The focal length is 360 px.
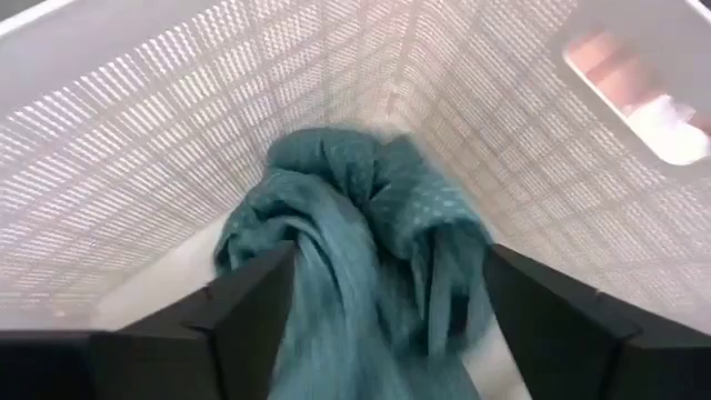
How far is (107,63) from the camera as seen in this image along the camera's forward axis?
0.147 metres

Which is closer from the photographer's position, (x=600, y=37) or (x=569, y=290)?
(x=569, y=290)

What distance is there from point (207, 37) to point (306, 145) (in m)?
0.113

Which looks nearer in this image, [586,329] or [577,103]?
[586,329]

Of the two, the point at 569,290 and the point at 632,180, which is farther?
the point at 632,180

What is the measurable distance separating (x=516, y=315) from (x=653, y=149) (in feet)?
0.495

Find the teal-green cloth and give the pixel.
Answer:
(367, 211)

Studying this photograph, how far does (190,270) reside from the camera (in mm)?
308

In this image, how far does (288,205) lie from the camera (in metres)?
0.234

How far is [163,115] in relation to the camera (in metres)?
0.186

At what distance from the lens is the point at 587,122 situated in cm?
19.8

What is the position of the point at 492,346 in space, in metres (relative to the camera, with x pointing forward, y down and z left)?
(0.303, 0.121, -0.115)

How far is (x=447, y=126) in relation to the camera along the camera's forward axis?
30.3cm

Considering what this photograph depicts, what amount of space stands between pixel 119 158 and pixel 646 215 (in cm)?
29.1

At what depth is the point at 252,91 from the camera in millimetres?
217

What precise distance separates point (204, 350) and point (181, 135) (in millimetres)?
180

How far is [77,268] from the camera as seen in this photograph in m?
0.243

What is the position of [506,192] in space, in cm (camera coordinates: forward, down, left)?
(29.1, -0.9, -12.0)
